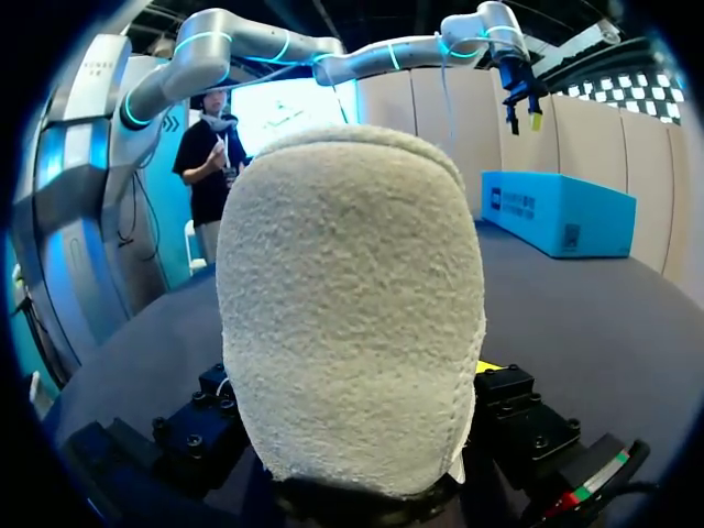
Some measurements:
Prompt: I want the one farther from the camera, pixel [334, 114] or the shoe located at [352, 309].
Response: pixel [334, 114]

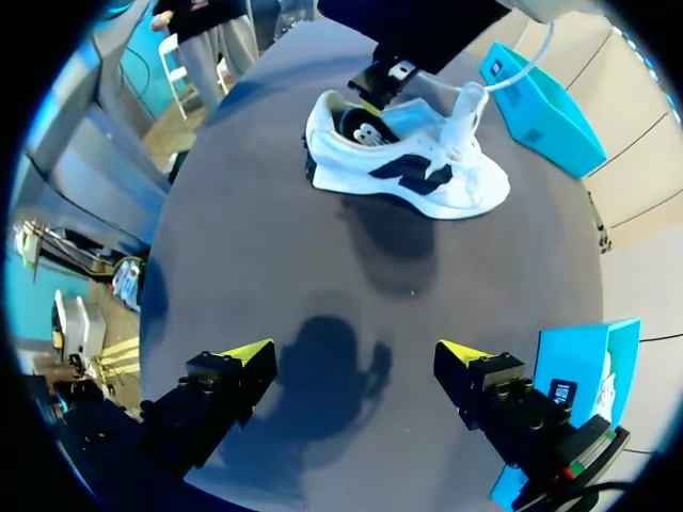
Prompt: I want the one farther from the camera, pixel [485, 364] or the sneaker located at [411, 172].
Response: the sneaker located at [411, 172]

